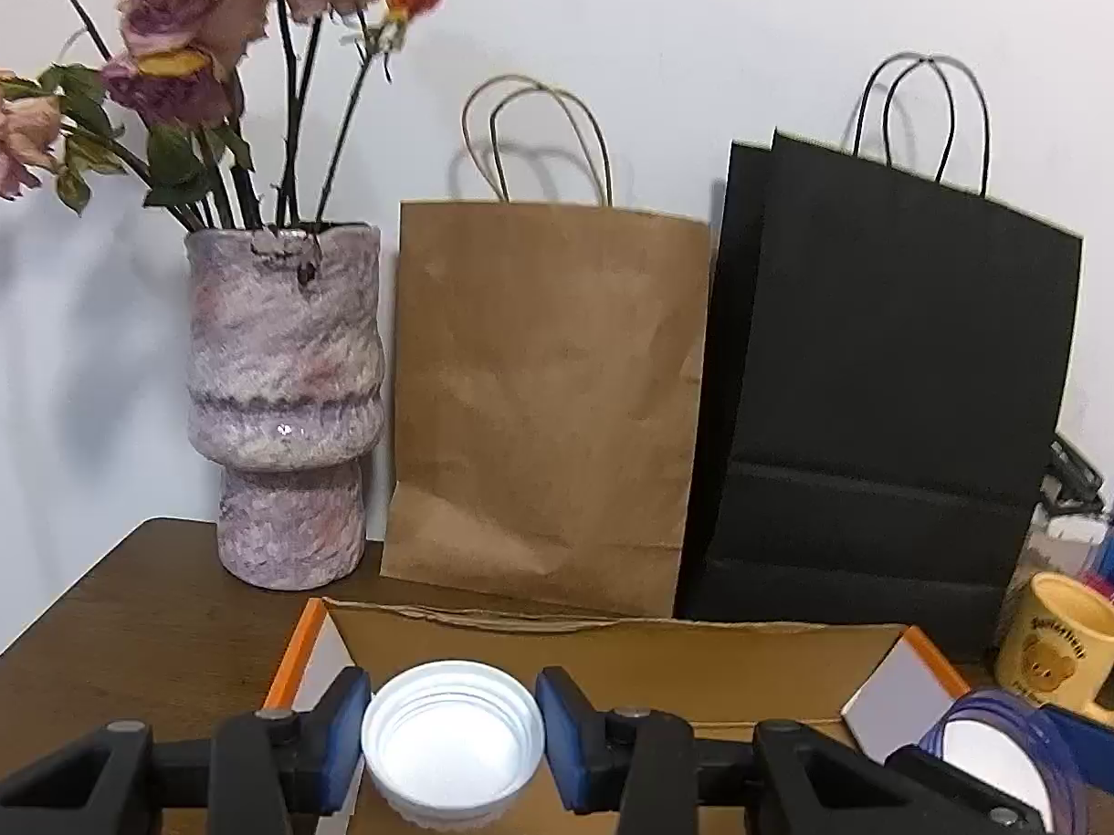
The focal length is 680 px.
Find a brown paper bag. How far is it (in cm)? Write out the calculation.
Position in the image: (548, 370)
Endpoints: (396, 332), (701, 354)
Size in the image = sqrt((701 - 396)^2 + (354 - 332)^2) = 306 px
Real size ≈ 20.5 cm
Depth = focal length * real size / size in the image = 680 * 20.5 / 306 = 45.6 cm
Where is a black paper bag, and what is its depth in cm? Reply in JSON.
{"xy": [893, 317], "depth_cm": 33.6}
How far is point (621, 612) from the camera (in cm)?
45.6
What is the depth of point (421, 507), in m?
0.482
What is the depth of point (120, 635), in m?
0.398
